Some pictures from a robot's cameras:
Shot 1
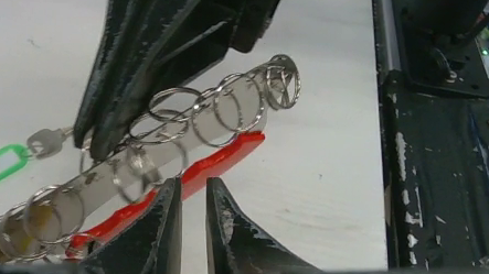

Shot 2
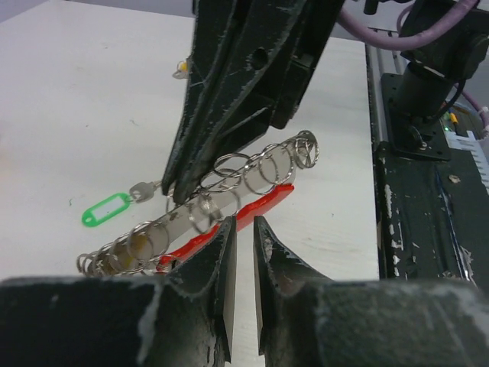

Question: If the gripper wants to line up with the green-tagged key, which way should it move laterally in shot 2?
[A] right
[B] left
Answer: B

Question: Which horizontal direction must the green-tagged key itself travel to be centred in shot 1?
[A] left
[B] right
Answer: B

